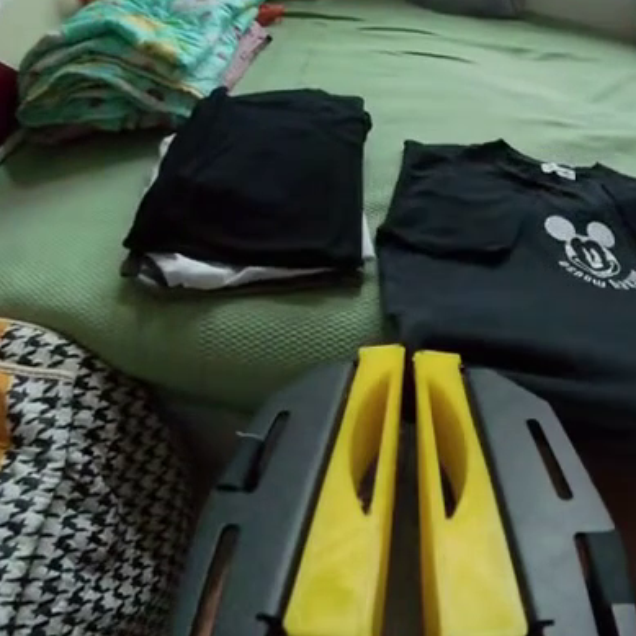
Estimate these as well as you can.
Input: Less than 70 centimeters between the lens and the green bed at (537, 71)? True or false?
Output: False.
Input: Give an estimate of the distance between the green bed at (537, 71) and the surface at (450, 143).
Output: Approximately 77.0 centimeters.
Input: Tell which is farther away: the surface at (162, 403) or the surface at (610, 40).
Output: the surface at (610, 40)
